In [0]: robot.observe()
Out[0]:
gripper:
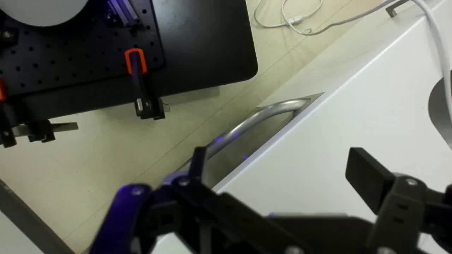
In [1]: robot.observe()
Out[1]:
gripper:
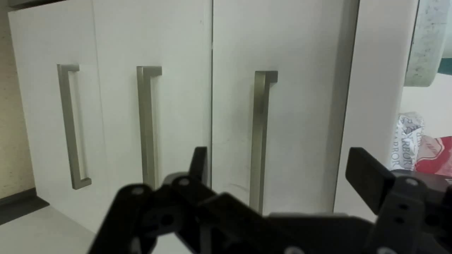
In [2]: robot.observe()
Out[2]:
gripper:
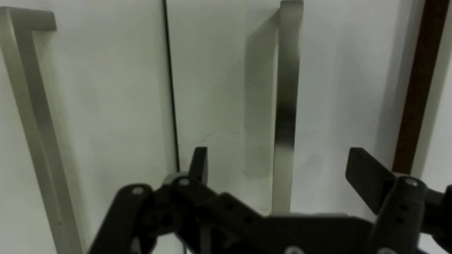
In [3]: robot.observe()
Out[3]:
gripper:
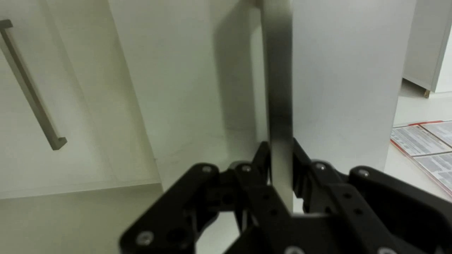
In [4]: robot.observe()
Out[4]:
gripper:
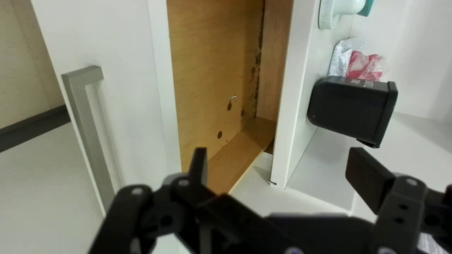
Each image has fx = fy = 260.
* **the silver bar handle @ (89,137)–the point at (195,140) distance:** 280 mm
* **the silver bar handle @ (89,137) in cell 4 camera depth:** 257 mm
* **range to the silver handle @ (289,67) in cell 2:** 144 mm
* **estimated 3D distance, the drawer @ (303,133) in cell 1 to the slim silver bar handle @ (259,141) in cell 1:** 47 mm
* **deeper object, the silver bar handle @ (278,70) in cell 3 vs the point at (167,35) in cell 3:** the point at (167,35) in cell 3
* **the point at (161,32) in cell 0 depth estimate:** 428 mm
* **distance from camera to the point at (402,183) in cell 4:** 114 mm
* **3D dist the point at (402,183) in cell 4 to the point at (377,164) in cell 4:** 18 mm
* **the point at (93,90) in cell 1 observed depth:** 465 mm
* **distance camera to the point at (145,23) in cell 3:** 169 mm
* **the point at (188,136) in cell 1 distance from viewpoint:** 358 mm
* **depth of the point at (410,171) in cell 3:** 570 mm
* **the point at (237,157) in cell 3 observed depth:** 208 mm
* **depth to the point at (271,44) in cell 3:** 128 mm
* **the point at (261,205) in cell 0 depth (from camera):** 413 mm
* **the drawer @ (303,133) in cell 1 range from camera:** 273 mm
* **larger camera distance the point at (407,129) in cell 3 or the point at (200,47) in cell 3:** the point at (407,129) in cell 3
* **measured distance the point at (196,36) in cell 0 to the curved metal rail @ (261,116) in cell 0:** 202 mm
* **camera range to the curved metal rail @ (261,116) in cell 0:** 530 mm
